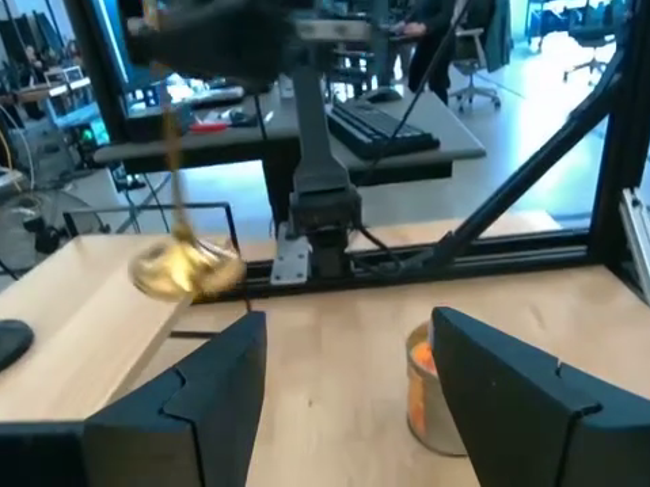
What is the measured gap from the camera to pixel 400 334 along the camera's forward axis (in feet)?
1.678

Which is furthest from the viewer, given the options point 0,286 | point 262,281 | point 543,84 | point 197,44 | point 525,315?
point 543,84

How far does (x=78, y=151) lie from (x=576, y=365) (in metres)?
4.601

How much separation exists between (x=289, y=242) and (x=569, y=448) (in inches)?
25.21

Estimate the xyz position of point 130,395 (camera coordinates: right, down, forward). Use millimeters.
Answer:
(-29, 23, 64)

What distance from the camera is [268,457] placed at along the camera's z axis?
38.6 centimetres

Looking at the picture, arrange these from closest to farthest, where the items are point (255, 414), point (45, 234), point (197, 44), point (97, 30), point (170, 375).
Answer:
point (170, 375) < point (255, 414) < point (197, 44) < point (97, 30) < point (45, 234)

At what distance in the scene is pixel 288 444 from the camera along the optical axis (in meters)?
0.395

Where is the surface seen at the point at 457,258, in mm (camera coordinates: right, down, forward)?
(182, 21, 612)

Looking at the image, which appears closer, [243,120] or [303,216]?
[303,216]

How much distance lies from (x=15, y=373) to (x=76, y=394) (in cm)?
6.3

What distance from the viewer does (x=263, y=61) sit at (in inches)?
9.91

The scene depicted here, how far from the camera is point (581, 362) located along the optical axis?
0.447 m

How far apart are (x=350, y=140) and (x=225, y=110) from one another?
0.348 m

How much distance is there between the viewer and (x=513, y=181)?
54.1 cm

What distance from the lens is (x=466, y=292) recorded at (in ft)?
1.869

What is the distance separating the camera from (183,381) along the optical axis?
0.068m

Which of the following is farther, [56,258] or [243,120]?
[243,120]

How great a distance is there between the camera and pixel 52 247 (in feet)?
7.129

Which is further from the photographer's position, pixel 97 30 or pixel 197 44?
pixel 97 30

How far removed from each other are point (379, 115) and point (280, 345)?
25.14 inches

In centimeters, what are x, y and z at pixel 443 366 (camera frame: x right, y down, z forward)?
(2.6, 2.8, 9.9)

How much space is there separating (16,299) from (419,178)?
693 mm
